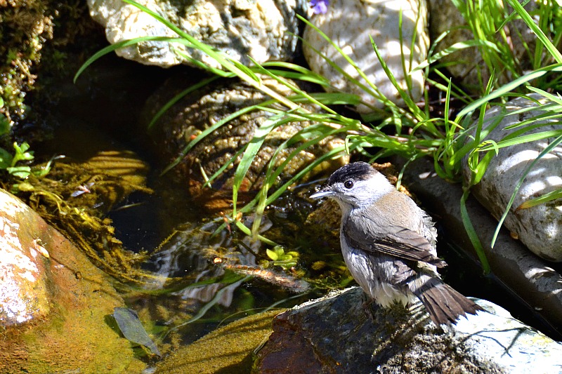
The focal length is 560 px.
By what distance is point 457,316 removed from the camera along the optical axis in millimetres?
2307

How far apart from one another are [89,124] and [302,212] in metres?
2.19

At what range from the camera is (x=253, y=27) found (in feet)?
15.3

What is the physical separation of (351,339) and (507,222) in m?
1.45

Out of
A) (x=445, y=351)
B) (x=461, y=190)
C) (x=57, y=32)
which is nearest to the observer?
(x=445, y=351)

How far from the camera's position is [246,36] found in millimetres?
4637

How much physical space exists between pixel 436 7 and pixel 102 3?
2.87 m

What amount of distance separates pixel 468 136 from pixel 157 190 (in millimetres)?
2457

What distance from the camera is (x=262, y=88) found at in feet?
12.2

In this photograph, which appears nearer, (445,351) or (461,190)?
(445,351)

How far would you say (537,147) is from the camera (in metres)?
3.51

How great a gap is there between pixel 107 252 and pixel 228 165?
42.8 inches

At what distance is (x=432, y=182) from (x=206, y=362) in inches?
84.4

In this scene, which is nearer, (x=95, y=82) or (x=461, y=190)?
(x=461, y=190)

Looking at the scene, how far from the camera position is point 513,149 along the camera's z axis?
3.55m

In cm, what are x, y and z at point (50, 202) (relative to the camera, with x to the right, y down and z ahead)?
(-175, 12, 423)

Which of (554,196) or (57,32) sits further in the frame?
(57,32)

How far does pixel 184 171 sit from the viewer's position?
468cm

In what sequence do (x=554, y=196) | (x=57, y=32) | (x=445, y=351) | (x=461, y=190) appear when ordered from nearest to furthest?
(x=445, y=351), (x=554, y=196), (x=461, y=190), (x=57, y=32)

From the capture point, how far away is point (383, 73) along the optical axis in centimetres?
455

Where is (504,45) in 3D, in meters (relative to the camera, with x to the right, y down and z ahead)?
(1.71, -1.08, 4.25)

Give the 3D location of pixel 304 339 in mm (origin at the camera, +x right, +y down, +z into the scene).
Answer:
(122, 796, 2893)

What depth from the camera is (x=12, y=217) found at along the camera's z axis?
351 cm
